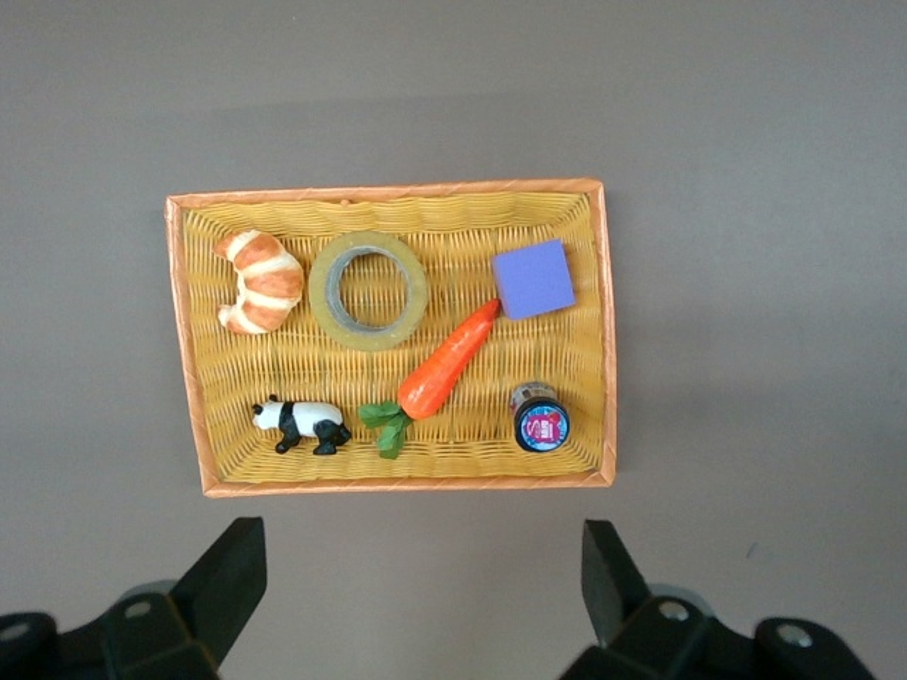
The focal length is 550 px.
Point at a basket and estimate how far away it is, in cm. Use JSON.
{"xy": [458, 225], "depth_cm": 53.6}
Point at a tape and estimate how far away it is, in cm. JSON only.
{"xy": [370, 339], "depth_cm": 51.2}
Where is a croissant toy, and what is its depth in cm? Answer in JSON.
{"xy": [269, 272], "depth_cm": 50.5}
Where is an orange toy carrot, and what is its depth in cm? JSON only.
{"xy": [423, 393], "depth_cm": 52.5}
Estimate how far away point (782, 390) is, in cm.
56.8
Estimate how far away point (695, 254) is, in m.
0.552
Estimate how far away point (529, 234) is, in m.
0.544
